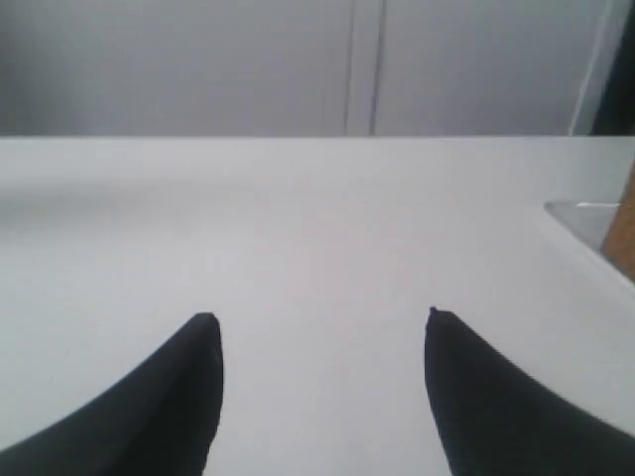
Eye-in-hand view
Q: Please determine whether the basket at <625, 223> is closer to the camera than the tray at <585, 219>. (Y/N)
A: Y
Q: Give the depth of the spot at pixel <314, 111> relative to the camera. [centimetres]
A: Its depth is about 82.6 centimetres.
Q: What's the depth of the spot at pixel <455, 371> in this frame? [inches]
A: Maybe 3.9 inches.
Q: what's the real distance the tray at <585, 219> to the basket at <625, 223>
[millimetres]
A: Around 122 millimetres, point to point.
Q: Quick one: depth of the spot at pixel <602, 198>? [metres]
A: I'd estimate 0.583 metres.
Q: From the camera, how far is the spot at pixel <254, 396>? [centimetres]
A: The depth is 28.5 centimetres.
